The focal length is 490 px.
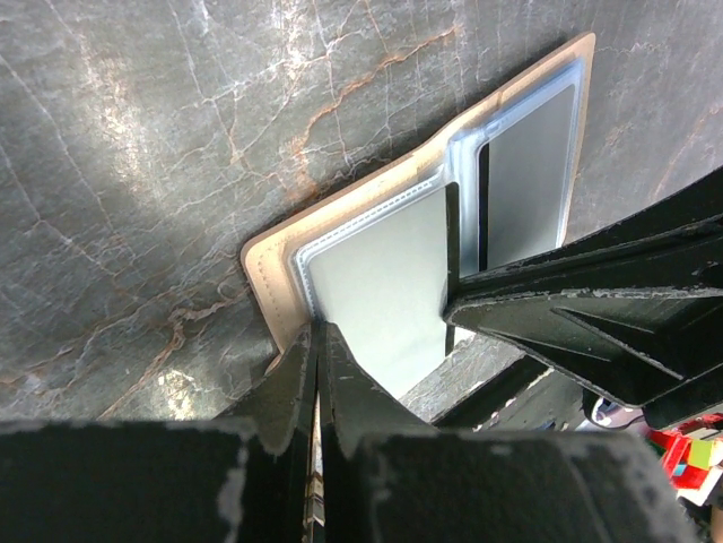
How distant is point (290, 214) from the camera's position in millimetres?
131

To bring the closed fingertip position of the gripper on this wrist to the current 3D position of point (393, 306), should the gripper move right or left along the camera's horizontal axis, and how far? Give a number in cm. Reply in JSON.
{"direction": "right", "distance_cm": 2.4}

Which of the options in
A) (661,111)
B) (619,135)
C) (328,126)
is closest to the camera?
(328,126)

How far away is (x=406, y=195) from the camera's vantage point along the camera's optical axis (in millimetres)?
154

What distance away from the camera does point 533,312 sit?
6.87 inches

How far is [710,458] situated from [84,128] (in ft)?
3.080

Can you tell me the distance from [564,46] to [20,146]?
0.586 ft

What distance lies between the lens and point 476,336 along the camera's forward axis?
238mm

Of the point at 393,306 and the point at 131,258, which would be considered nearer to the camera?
the point at 131,258

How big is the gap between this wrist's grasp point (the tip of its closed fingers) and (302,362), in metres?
0.042

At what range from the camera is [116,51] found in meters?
0.087

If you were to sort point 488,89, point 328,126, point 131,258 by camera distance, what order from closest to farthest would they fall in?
point 131,258 < point 328,126 < point 488,89

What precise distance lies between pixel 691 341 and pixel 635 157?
0.494ft

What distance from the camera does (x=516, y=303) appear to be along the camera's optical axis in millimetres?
172

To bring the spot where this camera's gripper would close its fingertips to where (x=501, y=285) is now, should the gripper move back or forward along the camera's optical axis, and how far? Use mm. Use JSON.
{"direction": "forward", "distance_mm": 28}

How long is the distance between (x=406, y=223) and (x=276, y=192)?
0.050m

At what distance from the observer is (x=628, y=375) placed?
0.620 feet

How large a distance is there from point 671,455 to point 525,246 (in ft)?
2.311

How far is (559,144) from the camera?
20.6cm

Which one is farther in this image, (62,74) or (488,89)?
(488,89)

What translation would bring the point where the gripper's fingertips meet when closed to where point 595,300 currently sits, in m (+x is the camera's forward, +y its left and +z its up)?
(0.019, -0.091, 0.009)

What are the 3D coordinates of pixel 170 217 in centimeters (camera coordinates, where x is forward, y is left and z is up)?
(10.7, 4.3, 1.2)

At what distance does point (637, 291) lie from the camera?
15.4 centimetres

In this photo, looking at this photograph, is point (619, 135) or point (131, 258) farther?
point (619, 135)

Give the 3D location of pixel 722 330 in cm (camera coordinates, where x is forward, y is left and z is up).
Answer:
(16.3, -11.4, -1.9)

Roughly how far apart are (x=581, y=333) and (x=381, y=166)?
3.75 inches

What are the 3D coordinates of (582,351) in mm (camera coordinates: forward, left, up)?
(189, -82, -30)
